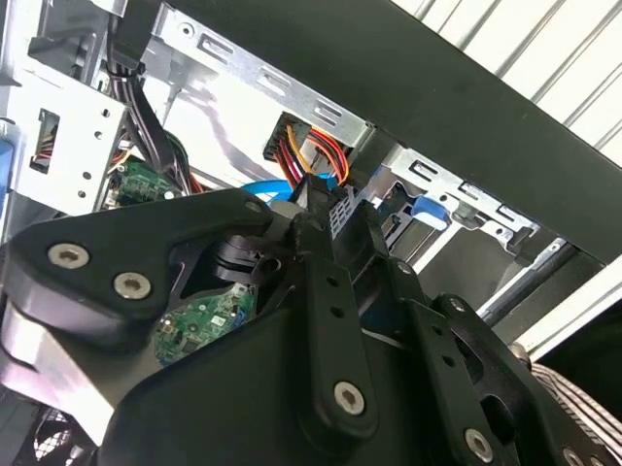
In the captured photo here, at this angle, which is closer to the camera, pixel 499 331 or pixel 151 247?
pixel 151 247

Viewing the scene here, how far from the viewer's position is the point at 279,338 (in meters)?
0.078

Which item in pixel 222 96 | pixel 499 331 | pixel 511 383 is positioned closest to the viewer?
pixel 511 383

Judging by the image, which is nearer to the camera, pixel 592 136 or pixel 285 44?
pixel 285 44

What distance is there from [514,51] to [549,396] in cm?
28.9

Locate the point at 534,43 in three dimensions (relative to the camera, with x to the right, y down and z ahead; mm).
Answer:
(172, -144, 292)

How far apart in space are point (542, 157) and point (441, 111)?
0.047 meters

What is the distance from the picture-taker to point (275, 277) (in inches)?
4.38

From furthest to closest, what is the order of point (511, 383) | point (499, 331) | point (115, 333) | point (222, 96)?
point (222, 96) → point (499, 331) → point (511, 383) → point (115, 333)

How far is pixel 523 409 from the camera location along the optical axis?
0.290ft

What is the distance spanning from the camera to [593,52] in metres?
0.296

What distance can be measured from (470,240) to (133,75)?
0.218m

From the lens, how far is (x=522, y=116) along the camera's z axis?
0.141 m

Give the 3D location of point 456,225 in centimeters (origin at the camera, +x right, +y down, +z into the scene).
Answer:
(7.2, -0.3, 18.9)

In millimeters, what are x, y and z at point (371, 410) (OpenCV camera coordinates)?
(10, 29, 63)

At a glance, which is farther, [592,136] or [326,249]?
[592,136]

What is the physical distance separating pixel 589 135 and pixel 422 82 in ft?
0.931

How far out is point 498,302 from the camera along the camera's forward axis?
19.8cm

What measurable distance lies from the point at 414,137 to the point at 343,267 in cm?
7.1

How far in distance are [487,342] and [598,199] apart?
102 millimetres

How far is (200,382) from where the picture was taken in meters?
0.062

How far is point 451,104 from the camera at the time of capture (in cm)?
13.9

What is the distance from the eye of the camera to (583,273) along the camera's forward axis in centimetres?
18.1
